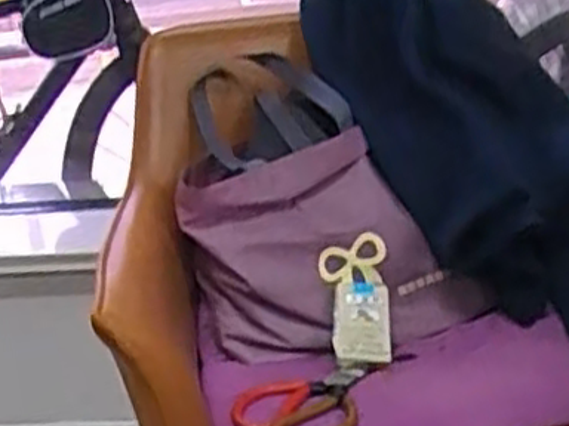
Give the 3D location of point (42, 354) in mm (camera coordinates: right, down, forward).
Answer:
(-357, 209, 1435)

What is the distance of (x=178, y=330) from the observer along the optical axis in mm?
1138

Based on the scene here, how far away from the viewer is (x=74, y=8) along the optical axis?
175.1cm

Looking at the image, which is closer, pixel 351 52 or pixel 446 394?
pixel 446 394

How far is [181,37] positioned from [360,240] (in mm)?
315

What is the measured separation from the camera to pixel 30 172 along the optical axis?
6.031 feet

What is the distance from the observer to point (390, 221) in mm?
1030

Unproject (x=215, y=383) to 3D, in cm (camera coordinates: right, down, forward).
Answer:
(-6.9, 17.2, 98.7)

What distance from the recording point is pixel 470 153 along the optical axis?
3.323ft

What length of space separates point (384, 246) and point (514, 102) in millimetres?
199

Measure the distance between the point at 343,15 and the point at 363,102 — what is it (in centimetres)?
11.8

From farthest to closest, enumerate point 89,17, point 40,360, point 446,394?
point 89,17 > point 40,360 > point 446,394

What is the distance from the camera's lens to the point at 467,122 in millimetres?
1039

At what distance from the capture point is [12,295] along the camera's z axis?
4.658 feet

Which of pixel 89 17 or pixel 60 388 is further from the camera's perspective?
pixel 89 17

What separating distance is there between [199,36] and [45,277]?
47.9cm

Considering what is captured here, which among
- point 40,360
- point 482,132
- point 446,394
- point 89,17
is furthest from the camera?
point 89,17

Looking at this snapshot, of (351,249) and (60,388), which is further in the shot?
(60,388)

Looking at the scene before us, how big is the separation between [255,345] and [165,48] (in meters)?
0.347

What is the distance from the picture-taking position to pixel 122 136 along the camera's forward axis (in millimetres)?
1866

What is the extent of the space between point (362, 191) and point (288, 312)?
0.151 m

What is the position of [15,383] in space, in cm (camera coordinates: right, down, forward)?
(-40.4, 25.7, 146.1)

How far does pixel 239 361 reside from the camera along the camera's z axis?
1008 millimetres
